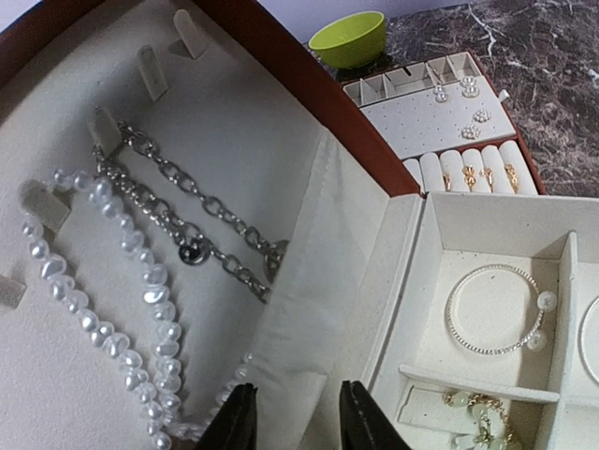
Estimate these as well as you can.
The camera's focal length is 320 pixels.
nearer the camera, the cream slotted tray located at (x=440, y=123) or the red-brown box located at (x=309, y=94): The red-brown box
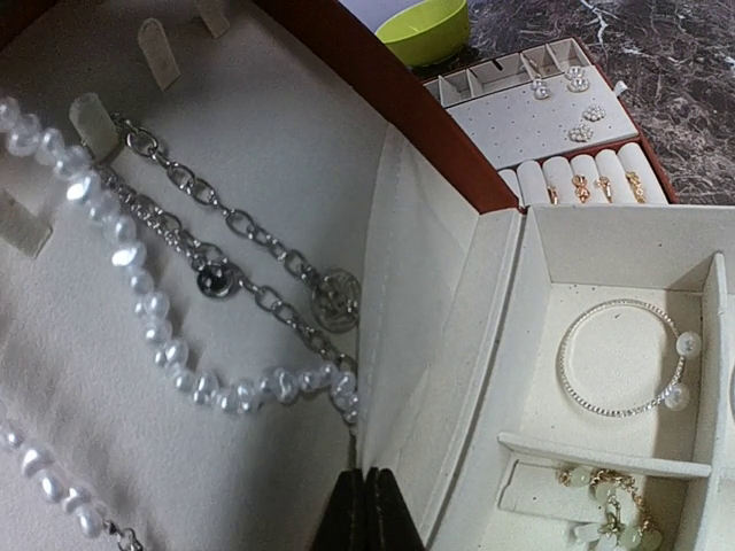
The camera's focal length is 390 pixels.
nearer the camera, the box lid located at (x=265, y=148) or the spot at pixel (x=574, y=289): The box lid located at (x=265, y=148)
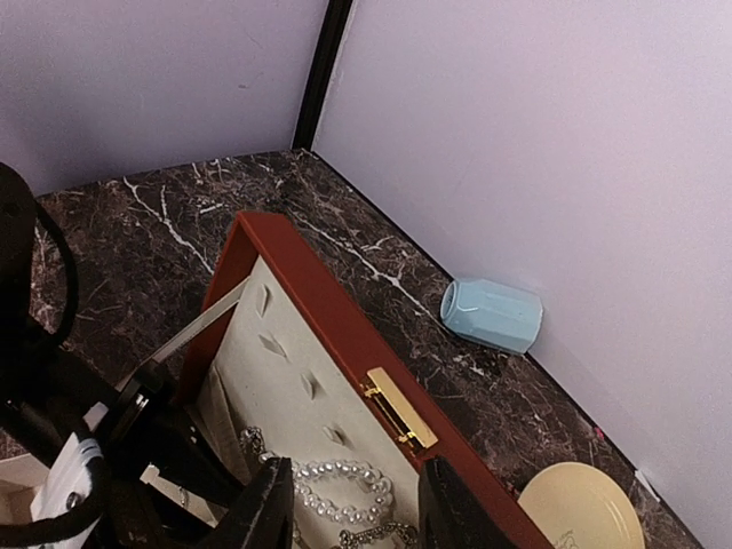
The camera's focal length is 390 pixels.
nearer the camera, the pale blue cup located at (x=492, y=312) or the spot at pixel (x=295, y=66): The pale blue cup located at (x=492, y=312)
